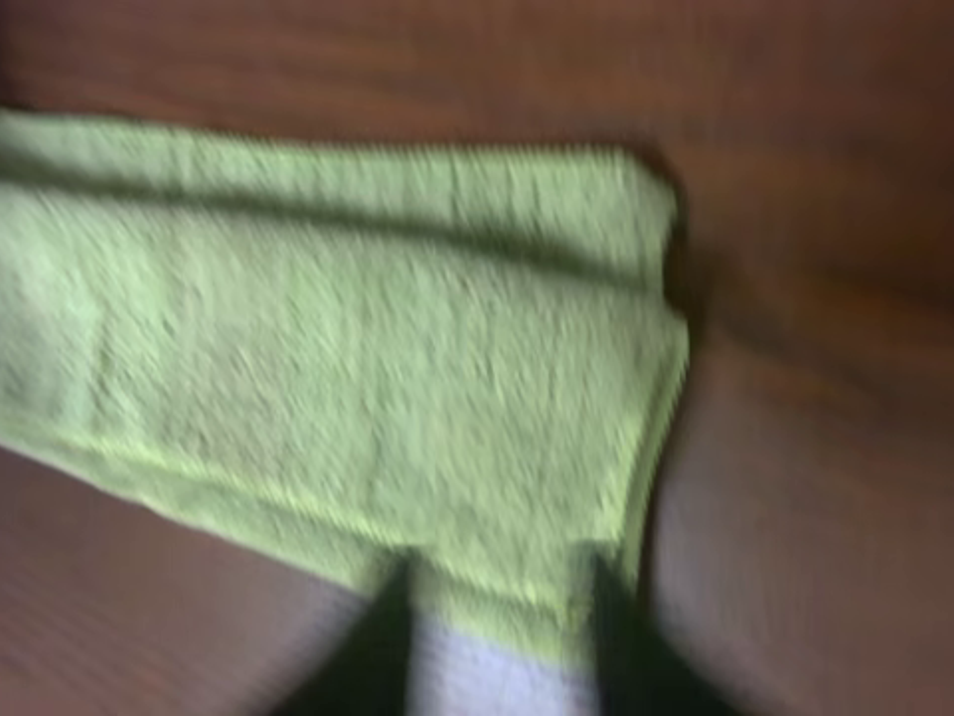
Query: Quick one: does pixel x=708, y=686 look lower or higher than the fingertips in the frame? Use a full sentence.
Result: Pixel x=708, y=686 is lower in the frame.
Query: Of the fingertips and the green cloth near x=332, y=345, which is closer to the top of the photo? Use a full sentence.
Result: The green cloth near x=332, y=345 is closer to the top edge than the fingertips.
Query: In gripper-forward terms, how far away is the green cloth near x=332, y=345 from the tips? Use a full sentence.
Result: The along-axis distance from the fingertips to the green cloth near x=332, y=345 works out to 9.4 cm.
